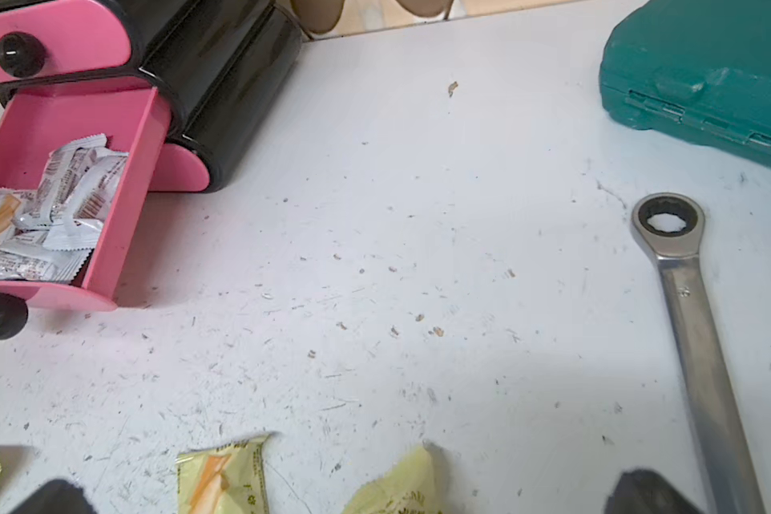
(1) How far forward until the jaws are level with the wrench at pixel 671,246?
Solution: 0.195 m
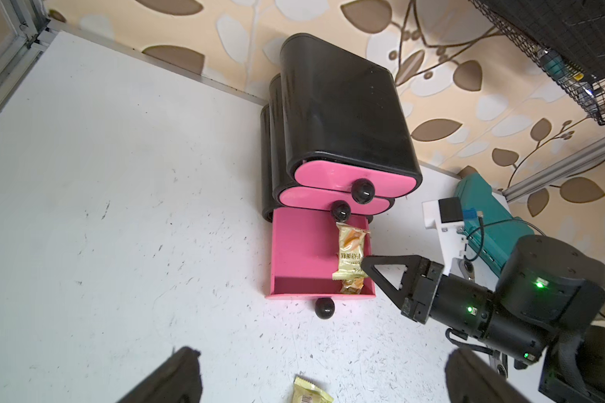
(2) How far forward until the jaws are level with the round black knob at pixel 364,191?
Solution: 0.242 m
